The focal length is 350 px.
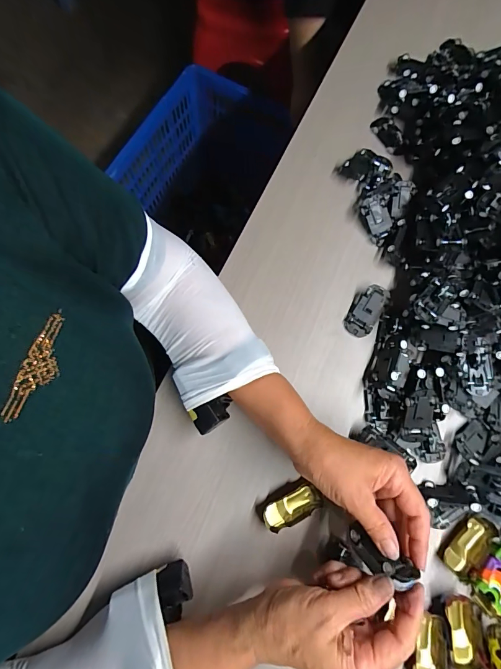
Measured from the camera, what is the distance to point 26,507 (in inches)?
8.31

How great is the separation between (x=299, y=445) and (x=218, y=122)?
1161mm

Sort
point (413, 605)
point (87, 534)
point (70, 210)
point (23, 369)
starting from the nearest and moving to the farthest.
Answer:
1. point (23, 369)
2. point (70, 210)
3. point (87, 534)
4. point (413, 605)

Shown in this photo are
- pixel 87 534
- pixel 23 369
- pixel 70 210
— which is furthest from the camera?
pixel 87 534

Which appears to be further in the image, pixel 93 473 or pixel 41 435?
pixel 93 473

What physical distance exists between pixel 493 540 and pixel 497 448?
0.308 feet

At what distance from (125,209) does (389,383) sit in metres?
0.322

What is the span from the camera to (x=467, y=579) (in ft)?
1.184

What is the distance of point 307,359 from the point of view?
1.395 ft

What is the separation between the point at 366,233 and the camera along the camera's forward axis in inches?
18.63

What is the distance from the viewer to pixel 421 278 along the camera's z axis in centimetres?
41.9

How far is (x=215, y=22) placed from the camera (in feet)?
3.543

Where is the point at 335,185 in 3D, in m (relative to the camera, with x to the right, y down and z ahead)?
(0.119, -0.208, 0.495)

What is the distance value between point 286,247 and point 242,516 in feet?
1.085

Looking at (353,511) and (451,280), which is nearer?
(353,511)

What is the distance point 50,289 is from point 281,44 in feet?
3.849

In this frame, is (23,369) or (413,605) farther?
(413,605)

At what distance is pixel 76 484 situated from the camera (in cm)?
23.7

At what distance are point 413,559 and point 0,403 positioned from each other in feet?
1.074

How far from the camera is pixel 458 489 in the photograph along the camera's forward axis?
37.8 cm

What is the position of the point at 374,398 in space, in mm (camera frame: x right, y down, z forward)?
(143, 73, 407)

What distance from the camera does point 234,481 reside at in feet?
1.284

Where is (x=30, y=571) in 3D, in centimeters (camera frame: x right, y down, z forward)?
(-13.5, 14.6, 21.8)
